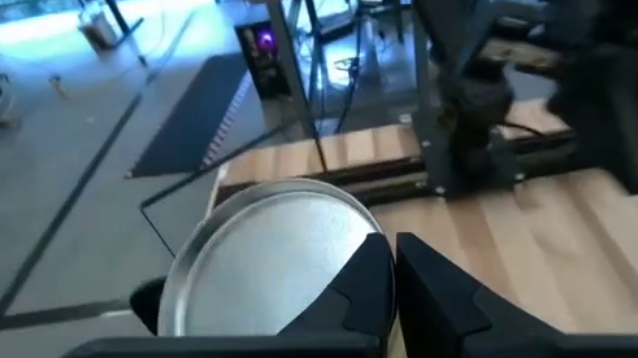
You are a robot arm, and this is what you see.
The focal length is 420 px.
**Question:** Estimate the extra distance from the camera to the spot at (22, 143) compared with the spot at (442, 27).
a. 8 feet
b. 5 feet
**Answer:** a.

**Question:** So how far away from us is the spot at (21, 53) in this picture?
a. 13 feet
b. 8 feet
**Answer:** a.

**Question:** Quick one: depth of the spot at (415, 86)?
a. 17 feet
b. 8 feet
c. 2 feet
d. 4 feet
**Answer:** b.

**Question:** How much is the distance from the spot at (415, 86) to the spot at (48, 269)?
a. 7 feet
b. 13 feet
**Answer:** a.

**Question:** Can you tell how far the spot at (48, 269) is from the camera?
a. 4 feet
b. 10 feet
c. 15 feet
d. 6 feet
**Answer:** d.

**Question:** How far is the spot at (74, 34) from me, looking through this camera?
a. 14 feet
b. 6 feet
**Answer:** a.

